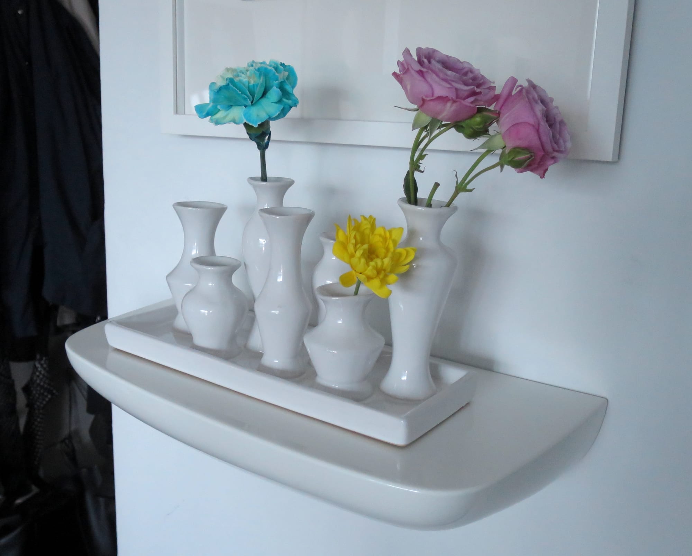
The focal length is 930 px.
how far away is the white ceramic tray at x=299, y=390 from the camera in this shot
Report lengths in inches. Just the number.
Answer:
27.6
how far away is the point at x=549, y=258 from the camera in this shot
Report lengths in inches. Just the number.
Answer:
29.9
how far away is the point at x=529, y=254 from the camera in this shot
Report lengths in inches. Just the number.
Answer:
30.2
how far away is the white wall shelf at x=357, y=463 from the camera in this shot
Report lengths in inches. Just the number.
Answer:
25.2
